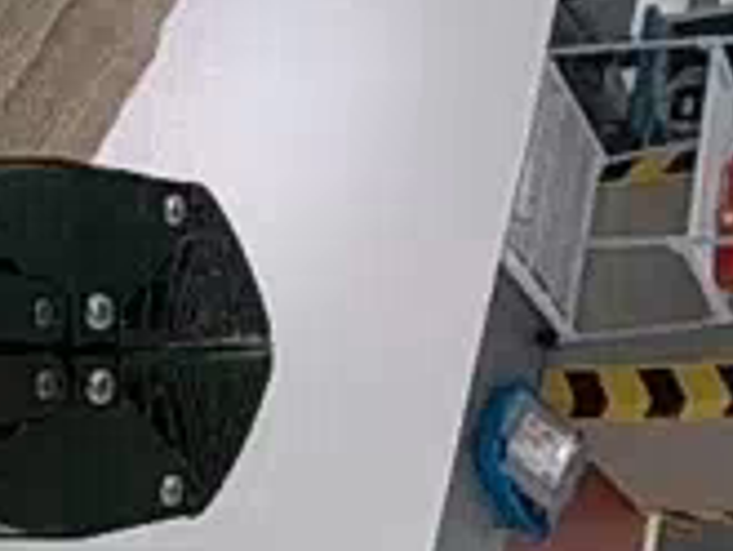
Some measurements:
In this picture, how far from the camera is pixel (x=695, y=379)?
Pixel (x=695, y=379) sits about 203 centimetres away.
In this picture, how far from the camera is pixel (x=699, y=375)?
Pixel (x=699, y=375) sits about 202 centimetres away.
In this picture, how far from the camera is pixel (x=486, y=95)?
Pixel (x=486, y=95) sits about 47 centimetres away.
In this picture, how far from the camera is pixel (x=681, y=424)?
Pixel (x=681, y=424) sits about 213 centimetres away.
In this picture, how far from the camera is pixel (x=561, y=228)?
Pixel (x=561, y=228) sits about 227 centimetres away.
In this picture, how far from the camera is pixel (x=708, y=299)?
Pixel (x=708, y=299) sits about 192 centimetres away.
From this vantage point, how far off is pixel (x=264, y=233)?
About 34 centimetres.
